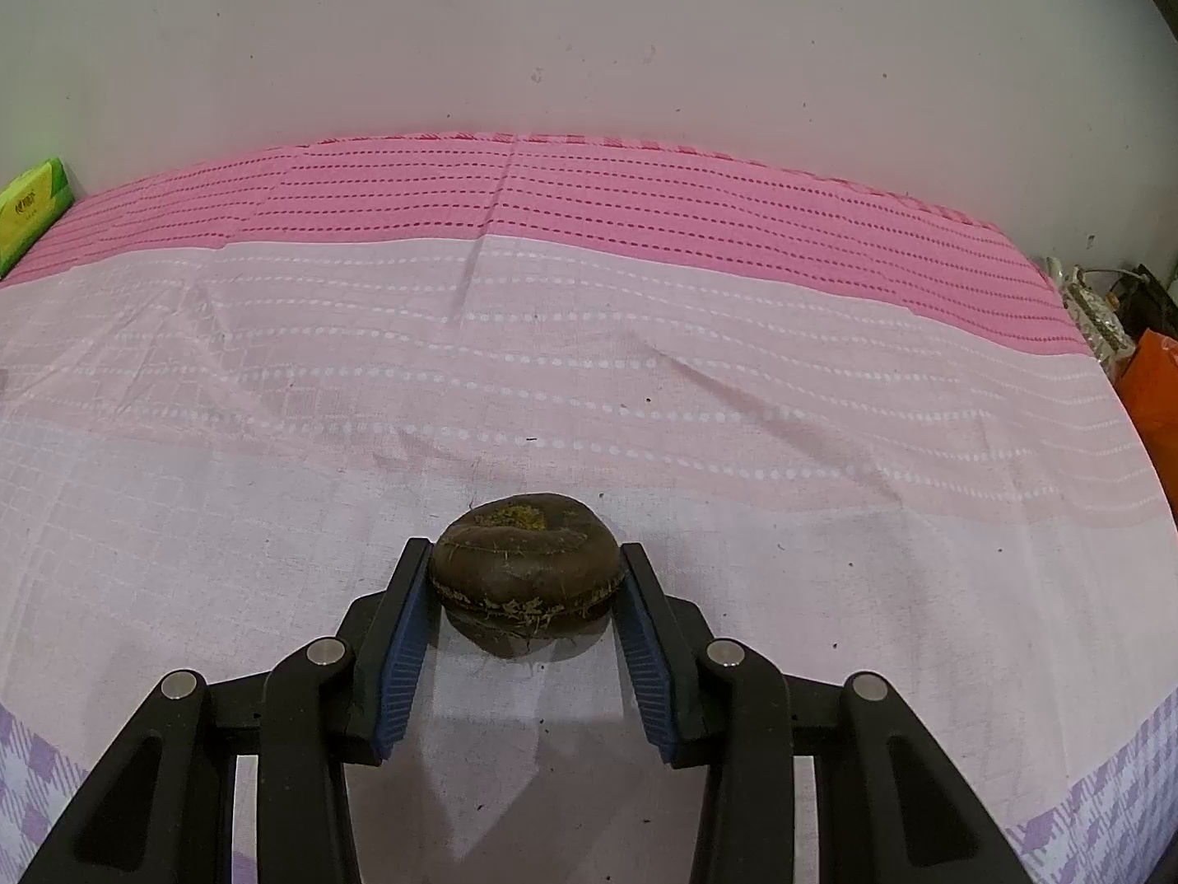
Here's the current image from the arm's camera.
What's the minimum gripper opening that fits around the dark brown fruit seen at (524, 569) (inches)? 1.6
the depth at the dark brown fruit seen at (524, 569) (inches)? 3.8
